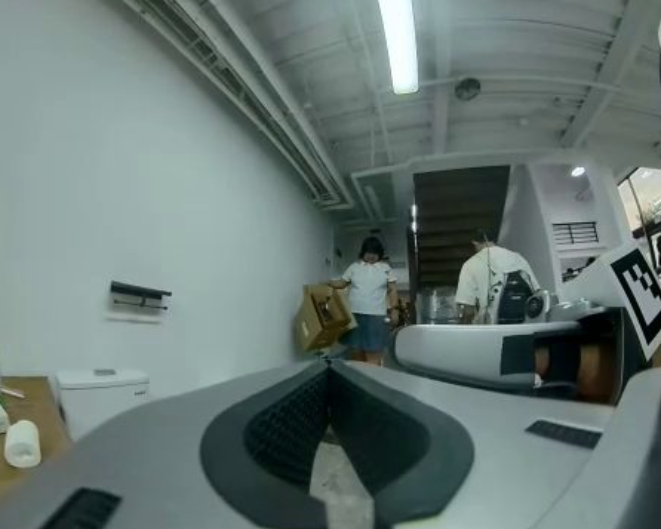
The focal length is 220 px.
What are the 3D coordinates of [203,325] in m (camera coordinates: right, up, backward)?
(-0.788, -0.389, -1.272)

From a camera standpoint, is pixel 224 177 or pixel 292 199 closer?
pixel 224 177

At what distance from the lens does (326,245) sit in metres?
3.369

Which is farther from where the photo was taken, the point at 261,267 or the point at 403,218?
the point at 403,218

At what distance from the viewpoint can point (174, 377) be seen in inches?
40.60

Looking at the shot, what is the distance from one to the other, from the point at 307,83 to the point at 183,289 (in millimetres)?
1887

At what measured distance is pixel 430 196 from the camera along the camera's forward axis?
2.750 metres

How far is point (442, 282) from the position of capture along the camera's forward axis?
3.628m

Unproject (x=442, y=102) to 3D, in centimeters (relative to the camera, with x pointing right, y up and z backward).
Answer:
(97.4, 137.3, -153.9)

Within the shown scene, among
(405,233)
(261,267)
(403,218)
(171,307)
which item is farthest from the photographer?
(405,233)

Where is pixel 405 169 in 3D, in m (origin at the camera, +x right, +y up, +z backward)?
(0.890, 1.113, -2.440)

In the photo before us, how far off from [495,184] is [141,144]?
3.457m

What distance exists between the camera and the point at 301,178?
2.676m

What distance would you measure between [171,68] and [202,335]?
1.726m

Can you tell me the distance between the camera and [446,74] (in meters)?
1.239

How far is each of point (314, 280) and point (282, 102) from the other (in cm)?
204.2

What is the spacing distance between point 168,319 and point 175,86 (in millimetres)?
1429

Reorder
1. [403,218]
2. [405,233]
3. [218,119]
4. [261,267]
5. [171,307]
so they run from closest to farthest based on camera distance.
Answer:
[171,307] < [218,119] < [261,267] < [403,218] < [405,233]

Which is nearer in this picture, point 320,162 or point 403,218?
point 320,162

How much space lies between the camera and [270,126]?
5.766 feet

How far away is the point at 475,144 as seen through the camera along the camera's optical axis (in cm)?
209.2

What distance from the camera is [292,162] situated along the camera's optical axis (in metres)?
2.133

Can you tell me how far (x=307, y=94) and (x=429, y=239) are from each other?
8.405 ft
